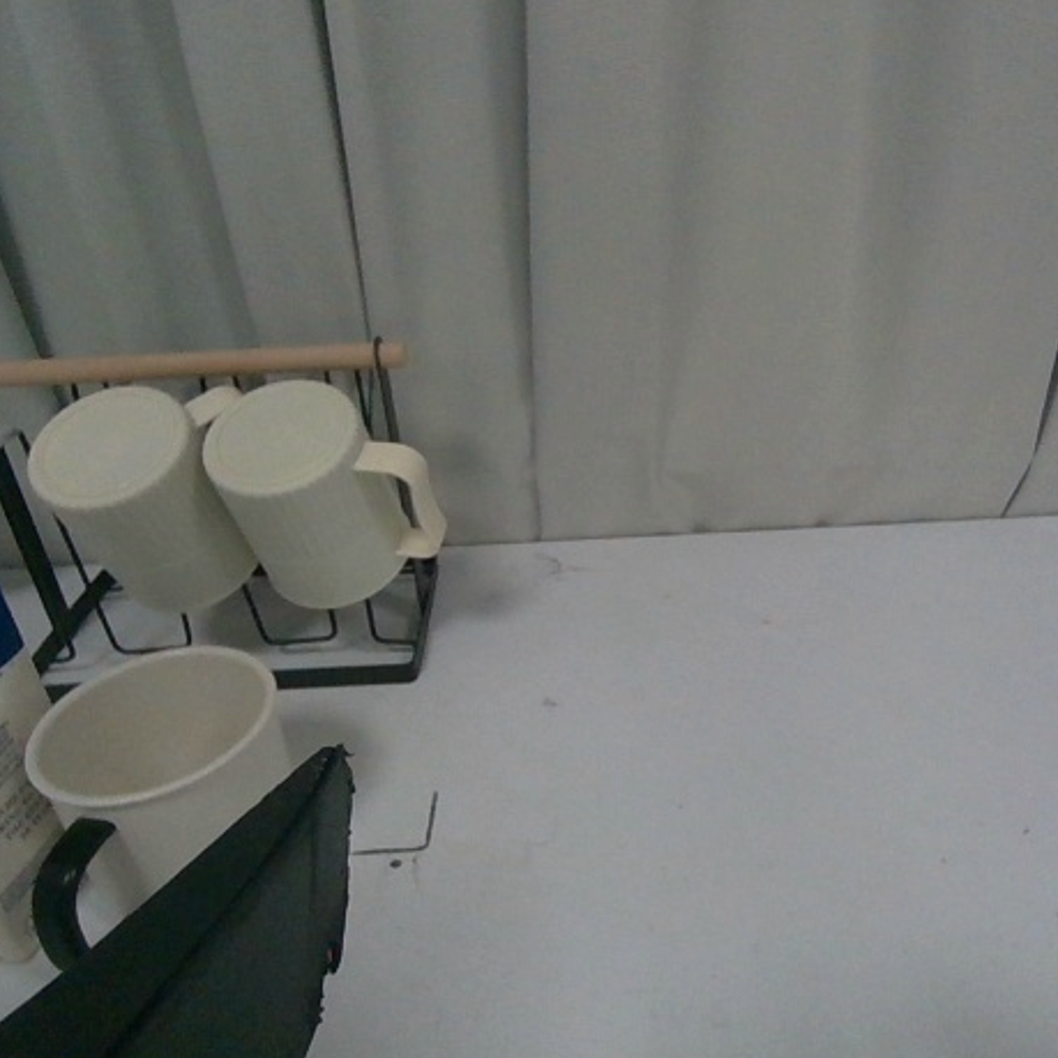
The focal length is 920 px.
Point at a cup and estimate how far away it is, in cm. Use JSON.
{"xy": [307, 487], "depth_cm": 42.0}
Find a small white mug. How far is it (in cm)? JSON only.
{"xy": [164, 747], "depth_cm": 41.8}
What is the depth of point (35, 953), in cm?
38.0
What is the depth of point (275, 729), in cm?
37.9
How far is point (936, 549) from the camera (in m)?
0.636
